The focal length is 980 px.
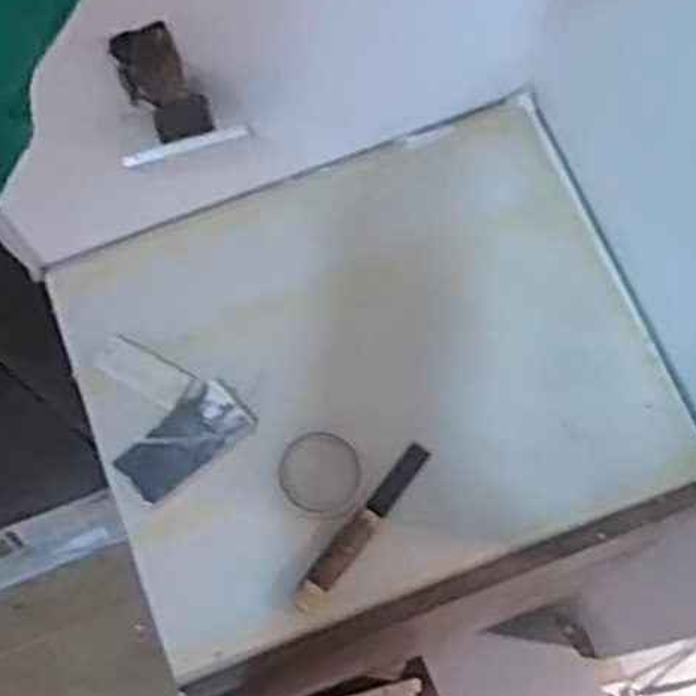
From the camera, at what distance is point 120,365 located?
102.0 centimetres

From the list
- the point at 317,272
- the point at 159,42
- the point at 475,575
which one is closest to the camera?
the point at 159,42

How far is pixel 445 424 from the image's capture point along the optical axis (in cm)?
102.4

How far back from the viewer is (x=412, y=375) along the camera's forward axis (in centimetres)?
103.7

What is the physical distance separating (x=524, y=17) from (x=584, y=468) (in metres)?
0.469

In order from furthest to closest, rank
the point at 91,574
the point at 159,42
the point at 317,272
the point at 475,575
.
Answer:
1. the point at 91,574
2. the point at 317,272
3. the point at 475,575
4. the point at 159,42

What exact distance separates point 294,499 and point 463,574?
186 millimetres

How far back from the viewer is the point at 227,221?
3.659 feet

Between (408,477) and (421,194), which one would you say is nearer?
(408,477)

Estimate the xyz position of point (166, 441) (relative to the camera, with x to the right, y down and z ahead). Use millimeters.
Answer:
(-186, 96, 1009)

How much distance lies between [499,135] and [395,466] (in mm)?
406

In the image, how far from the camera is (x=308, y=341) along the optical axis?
105.4cm

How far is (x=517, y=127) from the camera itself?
113.3cm

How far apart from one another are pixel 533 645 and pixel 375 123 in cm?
107.6

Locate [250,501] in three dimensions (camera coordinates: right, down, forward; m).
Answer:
(-0.099, 0.155, 0.988)

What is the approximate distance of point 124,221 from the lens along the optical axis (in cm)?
109.5

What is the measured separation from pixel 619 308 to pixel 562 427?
0.464ft

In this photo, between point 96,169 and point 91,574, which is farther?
point 91,574

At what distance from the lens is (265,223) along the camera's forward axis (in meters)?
1.111

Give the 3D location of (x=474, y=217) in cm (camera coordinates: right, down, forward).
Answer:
(14.0, -14.3, 109.6)

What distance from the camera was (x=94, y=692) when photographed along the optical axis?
1.995m

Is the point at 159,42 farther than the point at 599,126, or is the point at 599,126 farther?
the point at 599,126

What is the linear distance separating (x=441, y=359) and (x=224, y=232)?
28.3 centimetres
